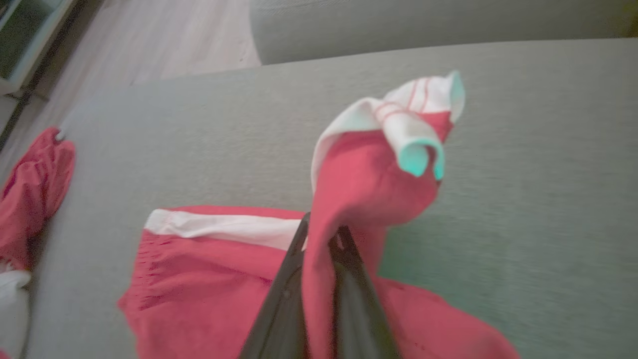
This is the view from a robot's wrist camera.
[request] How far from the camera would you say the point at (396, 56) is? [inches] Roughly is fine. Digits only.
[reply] 9
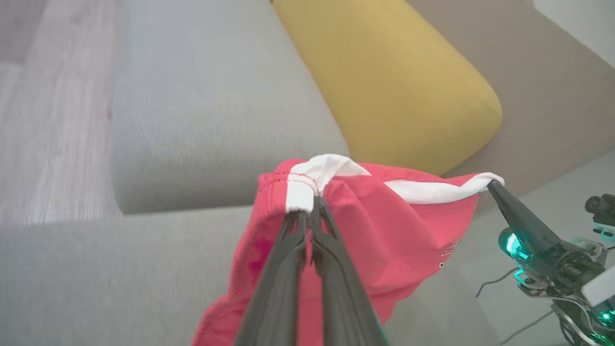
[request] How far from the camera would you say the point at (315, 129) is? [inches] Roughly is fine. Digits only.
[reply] 26
